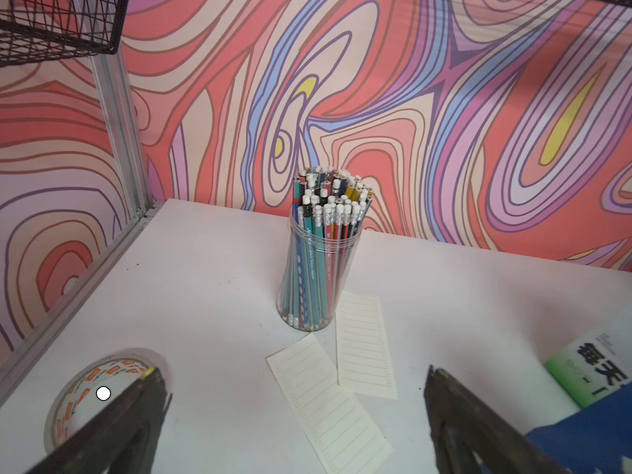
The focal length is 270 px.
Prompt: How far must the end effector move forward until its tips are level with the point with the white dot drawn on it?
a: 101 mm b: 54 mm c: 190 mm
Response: a: 101 mm

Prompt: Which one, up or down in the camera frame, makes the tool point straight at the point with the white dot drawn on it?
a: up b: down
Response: b: down

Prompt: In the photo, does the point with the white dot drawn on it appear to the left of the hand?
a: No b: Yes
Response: b: Yes

